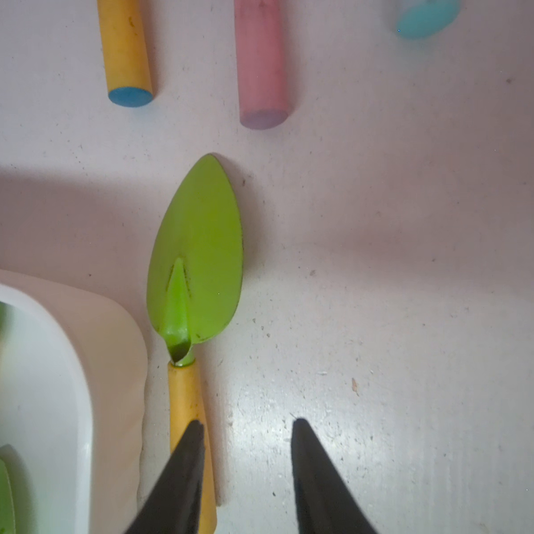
Input: Need to move the gripper toward the pointed green shovel at pixel (196, 258) — which way sideways should it go?
Output: left
Input: Which side of the frame should the handle at pixel (184, 377) be slid toward to align with the gripper?
Output: right
Input: Which vertical direction in the image leads the gripper toward the pointed green shovel at pixel (196, 258)?
Output: up
Input: On the screen, which way vertically is the handle at pixel (184, 377) from the pointed green shovel at pixel (196, 258)? Up or down?
Output: down
Input: Suppose the gripper extends 56 mm forward. Do the fingertips end up beyond the point level with the pointed green shovel at pixel (196, 258)? Answer yes or no.
Output: no
